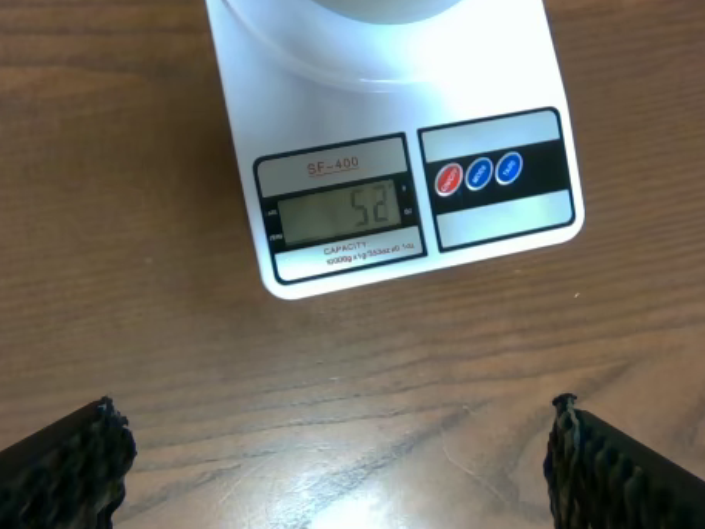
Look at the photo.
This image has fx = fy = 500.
Query: how about the point at x=673, y=227, is it farther than 500 mm from the camera
Answer yes or no.
Result: no
Query: I'm checking: the point at x=409, y=472 further than 110 mm from the camera? Answer yes or no.
Result: yes
Query: Let me check the distance from the point at x=107, y=114 to the point at x=310, y=165. [mm] Answer in a sentence.
Result: The point at x=310, y=165 lies at a distance from the point at x=107, y=114 of about 98 mm.
Query: Along the viewing direction, how far away is the point at x=295, y=170, in mm? Answer in a sentence.
Result: The point at x=295, y=170 sits 213 mm from the camera.
Query: Range to the point at x=107, y=114, in mm? Answer in a sentence.
Result: In camera coordinates, the point at x=107, y=114 has a depth of 224 mm.
